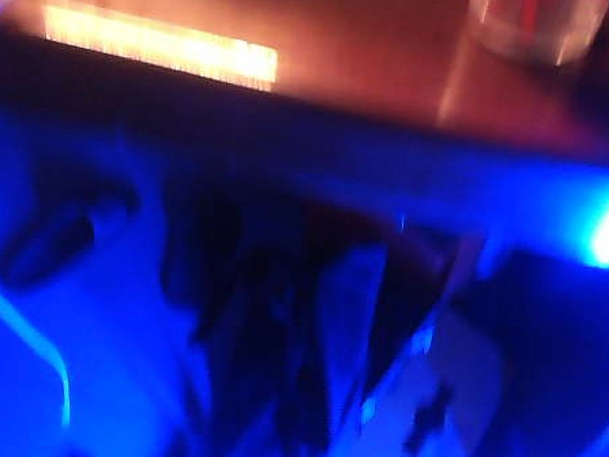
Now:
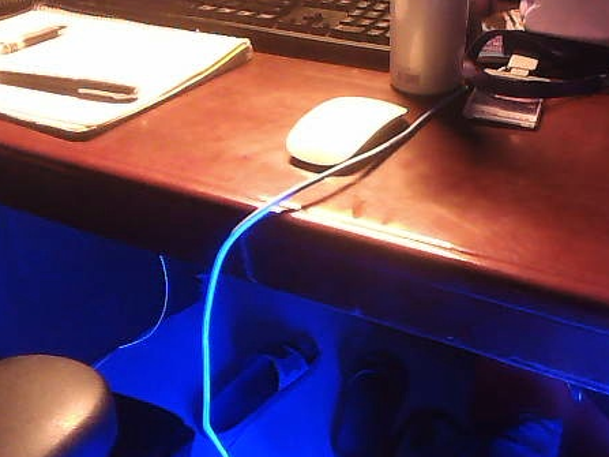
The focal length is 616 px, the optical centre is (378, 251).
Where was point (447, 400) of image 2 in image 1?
[282, 237]
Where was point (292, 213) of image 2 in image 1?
[18, 26]
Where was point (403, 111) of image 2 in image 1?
out of view
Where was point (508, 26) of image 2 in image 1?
out of view
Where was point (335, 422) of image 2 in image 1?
[165, 268]
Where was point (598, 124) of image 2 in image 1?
out of view
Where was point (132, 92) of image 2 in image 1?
out of view
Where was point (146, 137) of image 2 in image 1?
out of view
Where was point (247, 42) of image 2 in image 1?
out of view
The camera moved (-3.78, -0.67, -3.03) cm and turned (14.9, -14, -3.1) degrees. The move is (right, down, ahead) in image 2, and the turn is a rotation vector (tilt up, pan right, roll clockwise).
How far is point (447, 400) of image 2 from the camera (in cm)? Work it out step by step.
In image 1: (282, 237)
Lens distortion: small
With the camera's turn undone = (282, 237) rotated by (-14.9, 14, 3.1) degrees = (430, 399)
Disparity in x = 430 − 447 = -17 px
Pixels from centre = 430 − 378 = 52 px
Depth = (focal length × move right − pixels from centre × move ahead) / disparity = (616 × (-3.78) − 52 × (-3.03)) / (-17) = (-2328.48 − (-157.56)) / (-17) = -2170.92 / (-17) = 127.7 cm
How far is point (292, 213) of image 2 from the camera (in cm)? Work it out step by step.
In image 1: (18, 26)
Lens distortion: small
With the camera's turn undone = (18, 26) rotated by (-14.9, 14, 3.1) degrees = (218, 196)
Disparity in x = 218 − 292 = -74 px
Pixels from centre = 218 − 378 = -160 px
Depth = (focal length × move right − pixels from centre × move ahead) / disparity = (616 × (-3.78) − (-160) × (-3.03)) / (-74) = (-2328.48 − 484.8) / (-74) = -2813.28 / (-74) = 38.0 cm
